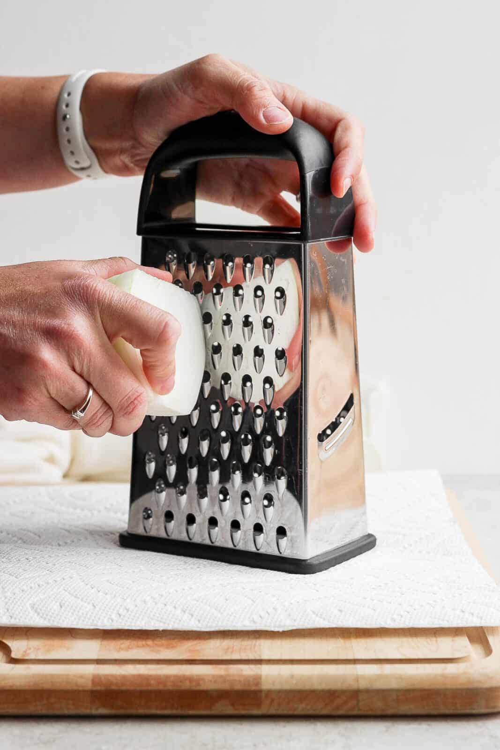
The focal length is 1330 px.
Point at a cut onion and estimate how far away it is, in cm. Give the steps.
Pixel: (183, 343)
Endpoints: (152, 276), (183, 414)
Size in the image = sqrt((183 - 152)^2 + (414 - 276)^2) = 141 px
Real size: about 7.3 cm
Distance from the camera = focal length * real size / size in the image = 1330 * 7.3 / 141 = 68.9 cm
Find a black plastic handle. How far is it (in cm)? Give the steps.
Pixel: (237, 143)
Endpoints: (145, 172), (350, 193)
Size in the image = sqrt((350 - 145)^2 + (193 - 172)^2) = 206 px
Real size: about 10.8 cm
Distance from the camera = focal length * real size / size in the image = 1330 * 10.8 / 206 = 69.7 cm
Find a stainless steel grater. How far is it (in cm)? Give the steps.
Pixel: (255, 367)
Endpoints: (232, 112), (262, 566)
Size in the image = sqrt((262 - 232)^2 + (566 - 112)^2) = 455 px
Real size: about 23.8 cm
Distance from the camera = focal length * real size / size in the image = 1330 * 23.8 / 455 = 69.6 cm
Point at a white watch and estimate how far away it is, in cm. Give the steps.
Pixel: (75, 129)
Endpoints: (70, 76), (81, 177)
Size in the image = sqrt((81 - 70)^2 + (177 - 76)^2) = 102 px
Real size: about 6.5 cm
Distance from the camera = focal length * real size / size in the image = 1330 * 6.5 / 102 = 84.8 cm
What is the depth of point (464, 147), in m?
1.059
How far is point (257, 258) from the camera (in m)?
0.687
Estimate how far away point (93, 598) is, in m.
0.643
